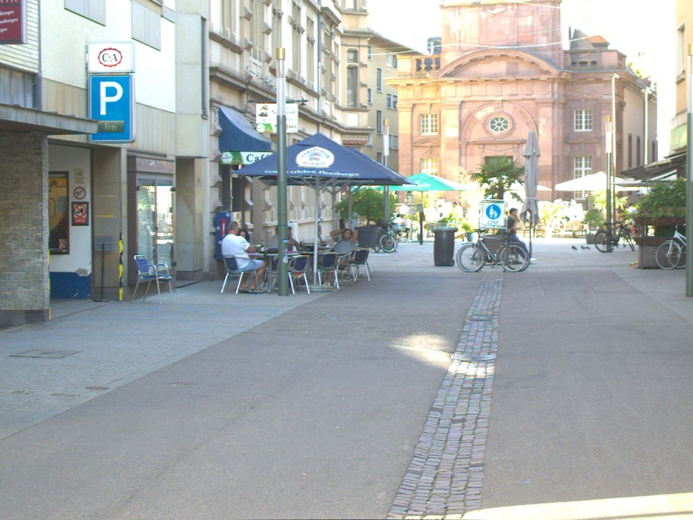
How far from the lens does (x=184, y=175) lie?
27.8 meters

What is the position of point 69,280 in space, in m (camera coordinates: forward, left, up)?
(24.89, 4.64, -0.34)

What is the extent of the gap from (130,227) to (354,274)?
974 centimetres

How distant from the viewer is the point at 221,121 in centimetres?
2995

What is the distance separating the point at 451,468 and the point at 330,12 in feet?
137

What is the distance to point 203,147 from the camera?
29.0 meters

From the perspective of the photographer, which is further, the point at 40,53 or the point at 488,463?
the point at 40,53

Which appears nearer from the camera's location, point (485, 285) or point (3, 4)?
point (3, 4)

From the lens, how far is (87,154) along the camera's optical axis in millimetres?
24795

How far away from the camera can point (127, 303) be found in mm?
24120

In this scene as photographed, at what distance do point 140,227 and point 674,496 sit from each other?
1767 centimetres

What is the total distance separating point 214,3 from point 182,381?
1678cm

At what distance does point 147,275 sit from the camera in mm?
25167

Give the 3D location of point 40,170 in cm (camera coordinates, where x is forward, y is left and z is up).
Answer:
(1992, 410, 119)

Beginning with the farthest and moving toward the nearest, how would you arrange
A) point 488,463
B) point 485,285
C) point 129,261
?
point 485,285 > point 129,261 > point 488,463

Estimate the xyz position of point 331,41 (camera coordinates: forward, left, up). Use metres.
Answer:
(50.33, 0.52, 7.37)

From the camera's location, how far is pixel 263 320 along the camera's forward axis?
20.9m

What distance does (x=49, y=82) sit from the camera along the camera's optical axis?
65.8 feet

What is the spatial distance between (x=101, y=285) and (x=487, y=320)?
6.93 m

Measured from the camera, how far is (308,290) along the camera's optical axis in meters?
28.7

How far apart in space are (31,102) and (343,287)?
10593 mm

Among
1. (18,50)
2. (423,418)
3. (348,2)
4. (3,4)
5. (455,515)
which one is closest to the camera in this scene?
(455,515)

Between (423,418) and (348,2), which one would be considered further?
(348,2)
